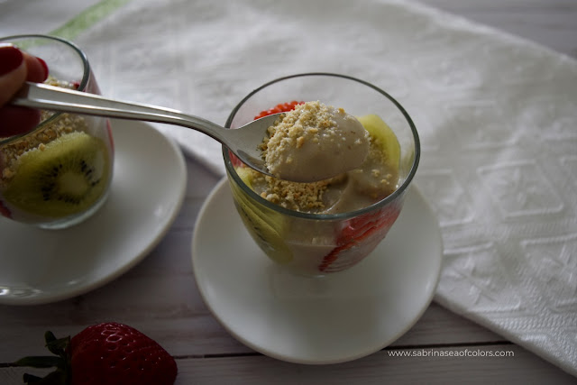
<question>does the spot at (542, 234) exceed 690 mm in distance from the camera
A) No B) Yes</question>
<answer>A</answer>
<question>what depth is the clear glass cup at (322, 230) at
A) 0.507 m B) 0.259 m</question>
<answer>B</answer>
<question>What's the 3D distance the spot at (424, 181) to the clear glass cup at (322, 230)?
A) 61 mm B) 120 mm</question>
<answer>B</answer>
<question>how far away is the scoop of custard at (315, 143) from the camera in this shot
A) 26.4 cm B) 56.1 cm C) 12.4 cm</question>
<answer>A</answer>
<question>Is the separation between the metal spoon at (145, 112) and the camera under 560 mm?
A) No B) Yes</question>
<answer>B</answer>
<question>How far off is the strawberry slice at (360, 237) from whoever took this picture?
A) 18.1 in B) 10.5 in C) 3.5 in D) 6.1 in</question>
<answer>B</answer>
